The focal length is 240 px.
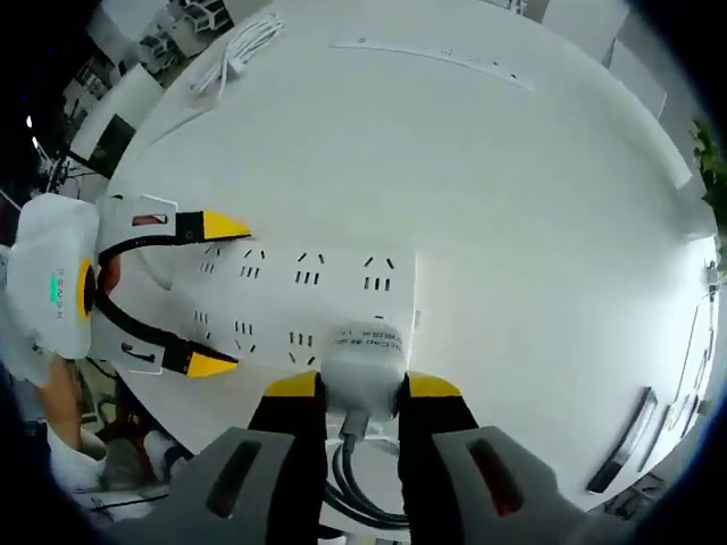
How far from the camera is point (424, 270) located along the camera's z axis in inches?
6.85

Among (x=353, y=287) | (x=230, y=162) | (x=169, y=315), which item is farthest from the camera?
(x=230, y=162)

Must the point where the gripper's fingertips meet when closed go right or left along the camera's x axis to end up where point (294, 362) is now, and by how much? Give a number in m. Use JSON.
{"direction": "left", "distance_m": 0.057}

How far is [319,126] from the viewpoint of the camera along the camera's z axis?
0.207 m

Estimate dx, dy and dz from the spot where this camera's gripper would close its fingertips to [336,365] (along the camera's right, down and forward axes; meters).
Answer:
(-0.023, -0.013, -0.027)

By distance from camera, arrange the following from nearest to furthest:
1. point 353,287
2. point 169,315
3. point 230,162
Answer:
point 353,287
point 169,315
point 230,162

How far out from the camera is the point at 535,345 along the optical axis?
0.153 m

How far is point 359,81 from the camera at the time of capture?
21.5 cm

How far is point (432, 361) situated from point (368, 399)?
0.270ft

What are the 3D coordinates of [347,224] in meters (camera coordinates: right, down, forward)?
(-0.013, -0.037, 0.186)

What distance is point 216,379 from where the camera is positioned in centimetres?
17.8

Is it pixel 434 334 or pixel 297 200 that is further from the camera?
pixel 297 200

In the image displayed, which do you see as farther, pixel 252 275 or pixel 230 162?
pixel 230 162

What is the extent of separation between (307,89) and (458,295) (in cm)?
27.8

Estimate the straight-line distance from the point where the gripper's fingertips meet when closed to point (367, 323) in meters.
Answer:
0.031

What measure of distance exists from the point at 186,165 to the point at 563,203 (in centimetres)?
43.5

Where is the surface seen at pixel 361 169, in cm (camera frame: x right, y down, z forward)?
(-0.1, -8.7, 19.3)

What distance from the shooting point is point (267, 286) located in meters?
0.157

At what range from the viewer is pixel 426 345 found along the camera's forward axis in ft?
0.542

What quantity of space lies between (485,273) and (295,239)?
15.3cm

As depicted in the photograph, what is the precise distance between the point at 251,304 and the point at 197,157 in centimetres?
22.3

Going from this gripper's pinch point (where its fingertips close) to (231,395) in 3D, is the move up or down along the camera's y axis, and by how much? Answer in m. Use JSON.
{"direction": "down", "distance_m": 0.059}

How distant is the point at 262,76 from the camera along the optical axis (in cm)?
24.0

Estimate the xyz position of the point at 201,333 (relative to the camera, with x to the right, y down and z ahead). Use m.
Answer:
(-0.134, 0.052, 0.163)

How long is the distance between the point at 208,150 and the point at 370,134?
20.0cm

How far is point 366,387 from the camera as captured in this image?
97 millimetres

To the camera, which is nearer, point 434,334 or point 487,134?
point 434,334
